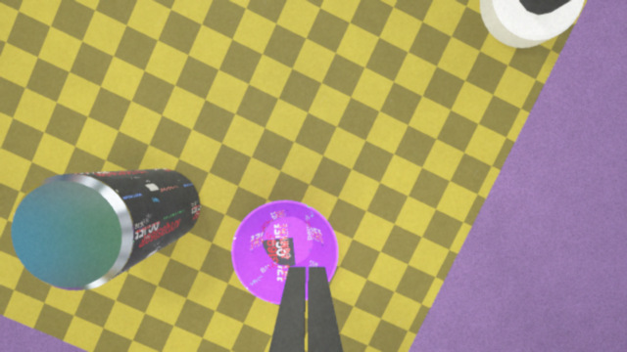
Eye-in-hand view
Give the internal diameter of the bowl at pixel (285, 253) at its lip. 3.6 inches
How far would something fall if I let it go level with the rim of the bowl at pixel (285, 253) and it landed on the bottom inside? 1.4 inches
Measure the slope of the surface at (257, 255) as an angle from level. 58°
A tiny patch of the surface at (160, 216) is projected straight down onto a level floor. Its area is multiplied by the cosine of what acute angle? 90°
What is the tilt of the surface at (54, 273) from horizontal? 0°
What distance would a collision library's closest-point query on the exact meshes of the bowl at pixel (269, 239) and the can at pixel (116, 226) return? 1.8 inches
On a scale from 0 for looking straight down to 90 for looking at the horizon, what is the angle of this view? 4°
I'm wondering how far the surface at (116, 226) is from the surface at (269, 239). 5.4 inches
